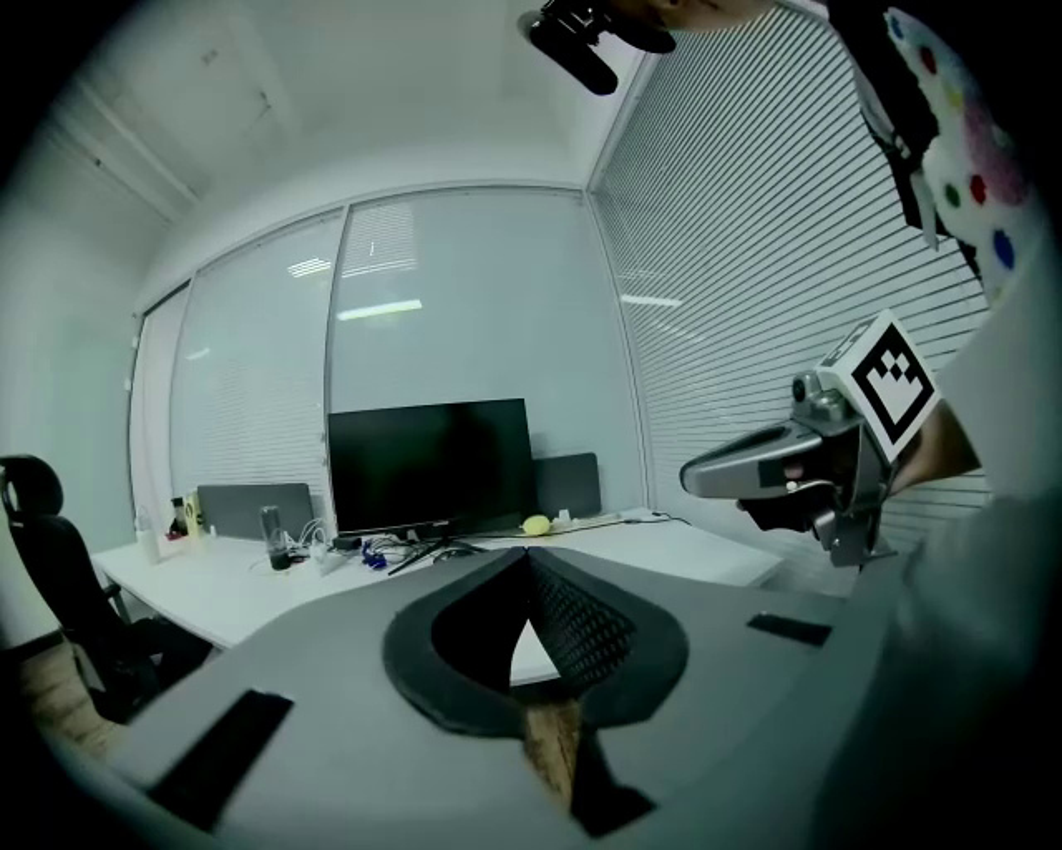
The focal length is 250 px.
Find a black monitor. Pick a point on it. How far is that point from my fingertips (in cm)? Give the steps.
Where the fingertips would meet: at (547, 538), depth ≈ 11.0 cm
Black monitor: at (455, 467), depth ≈ 73.4 cm
Ahead = object depth - fingertip depth = 73.4 - 11.0 = 62.4 cm
Right of the fingertips ≈ -23.5 cm
Down from the fingertips ≈ 7.8 cm
Straight-line distance = √(ahead² + right² + down²) = √(62.4² + (-23.5)² + 7.8²) = 67.1 cm
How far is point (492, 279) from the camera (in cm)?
101.2
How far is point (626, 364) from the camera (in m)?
1.052
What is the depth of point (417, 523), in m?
0.668
